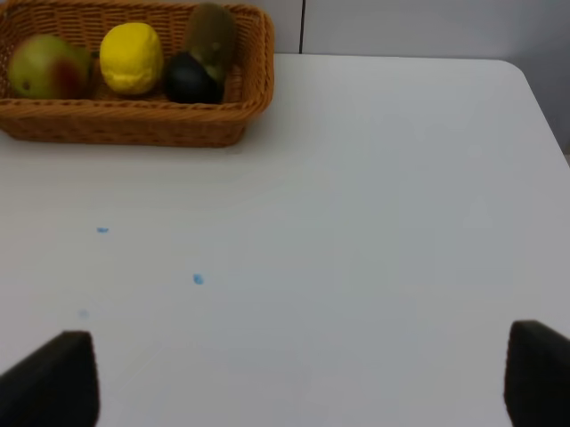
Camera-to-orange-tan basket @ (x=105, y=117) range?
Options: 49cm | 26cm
49cm
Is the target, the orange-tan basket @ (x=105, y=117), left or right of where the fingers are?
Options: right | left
left
